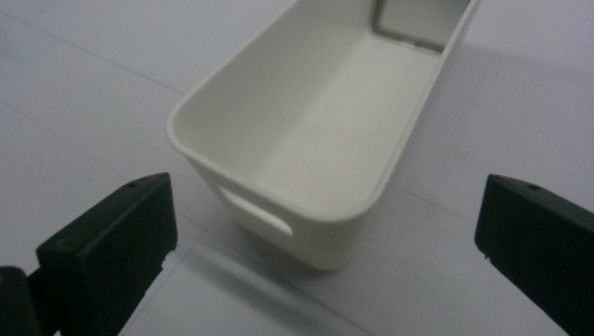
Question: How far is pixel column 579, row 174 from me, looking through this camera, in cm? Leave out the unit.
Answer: 21.1

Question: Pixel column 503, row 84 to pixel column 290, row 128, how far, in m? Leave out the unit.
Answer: 0.188

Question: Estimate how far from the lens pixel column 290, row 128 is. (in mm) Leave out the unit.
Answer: 243

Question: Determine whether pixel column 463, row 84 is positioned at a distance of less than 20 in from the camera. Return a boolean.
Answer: true

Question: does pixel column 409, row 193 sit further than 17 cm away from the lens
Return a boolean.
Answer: true

